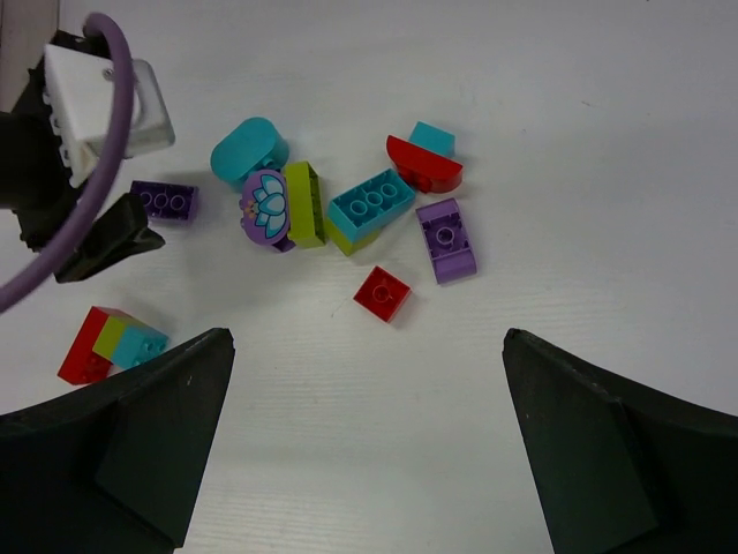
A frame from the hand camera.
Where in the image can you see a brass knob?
No brass knob in view, so I can't say.
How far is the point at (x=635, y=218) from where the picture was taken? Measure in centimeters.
Seen from the camera, the point at (x=635, y=218) lies at a depth of 33.9 cm.
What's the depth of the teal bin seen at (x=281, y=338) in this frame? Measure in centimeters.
I can't spot any teal bin.
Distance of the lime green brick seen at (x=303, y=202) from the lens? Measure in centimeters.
The range from the camera to the lime green brick seen at (x=303, y=202) is 35.4 cm.
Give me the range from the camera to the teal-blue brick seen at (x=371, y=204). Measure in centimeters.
The camera's distance to the teal-blue brick seen at (x=371, y=204) comes out to 33.9 cm.
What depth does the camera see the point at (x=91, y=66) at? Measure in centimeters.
The camera is separated from the point at (x=91, y=66) by 22.3 cm.
